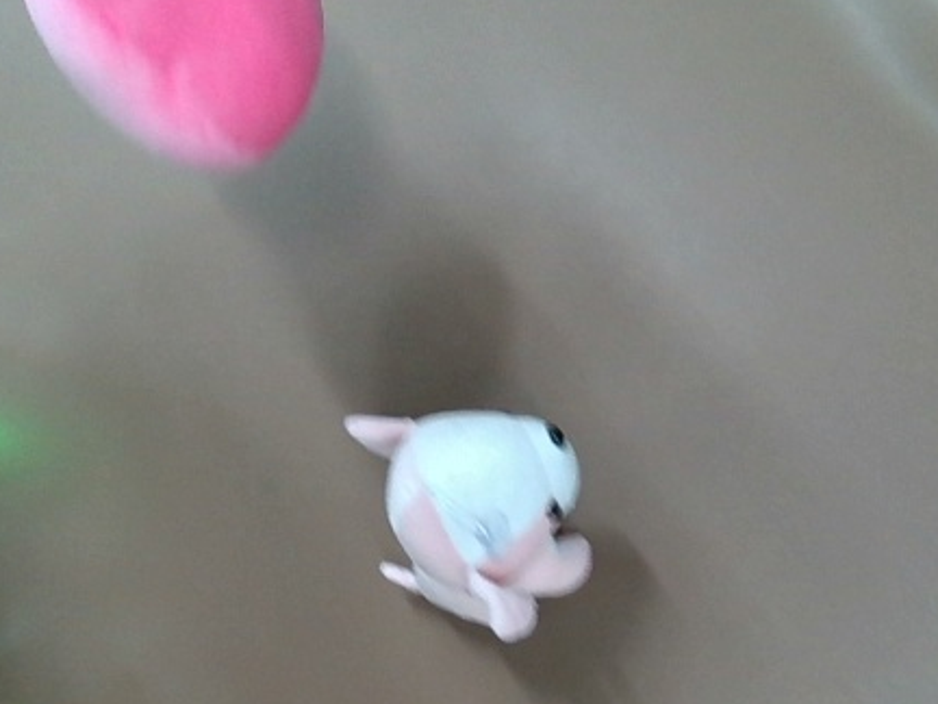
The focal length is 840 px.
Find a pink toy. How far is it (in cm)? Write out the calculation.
Location: (485, 483)
Edge pixels: (396, 534), (572, 509)
Span in pixels = sqrt((572 - 396)**2 + (534 - 509)**2) = 178 px
True span ~ 10.2 cm
Distance = focal length * true span / span in pixels = 840 * 10.2 / 178 = 48.1 cm
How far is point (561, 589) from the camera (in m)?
0.574
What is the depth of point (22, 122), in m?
0.907
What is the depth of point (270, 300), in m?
0.735
